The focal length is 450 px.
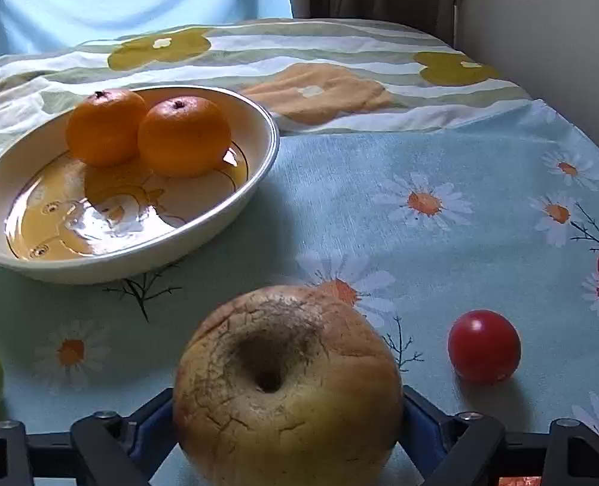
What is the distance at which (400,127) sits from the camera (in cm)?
70.9

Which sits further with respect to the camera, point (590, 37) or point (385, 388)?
point (590, 37)

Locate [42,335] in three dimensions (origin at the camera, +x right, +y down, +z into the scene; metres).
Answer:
(-0.128, 0.043, 0.193)

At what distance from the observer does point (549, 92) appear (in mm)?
941

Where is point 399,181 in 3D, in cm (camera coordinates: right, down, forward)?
(6.5, -4.1, 28.6)

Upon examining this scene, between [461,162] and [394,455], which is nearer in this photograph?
[394,455]

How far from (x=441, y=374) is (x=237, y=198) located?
12.4 cm

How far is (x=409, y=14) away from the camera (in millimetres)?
1340

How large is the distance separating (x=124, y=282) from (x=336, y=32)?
3.461 feet

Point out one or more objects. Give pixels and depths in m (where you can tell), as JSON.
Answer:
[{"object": "large yellow-brown apple", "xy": [288, 401], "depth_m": 0.105}, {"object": "oval cream dish", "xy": [13, 252]}]

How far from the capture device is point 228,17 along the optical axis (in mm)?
1429

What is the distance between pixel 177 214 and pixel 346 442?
0.181 m

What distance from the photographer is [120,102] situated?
270mm

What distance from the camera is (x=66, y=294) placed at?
8.36 inches

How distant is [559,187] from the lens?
0.964 feet

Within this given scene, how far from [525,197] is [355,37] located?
93.5cm

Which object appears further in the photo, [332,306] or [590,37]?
[590,37]

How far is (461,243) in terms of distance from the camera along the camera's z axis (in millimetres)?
244
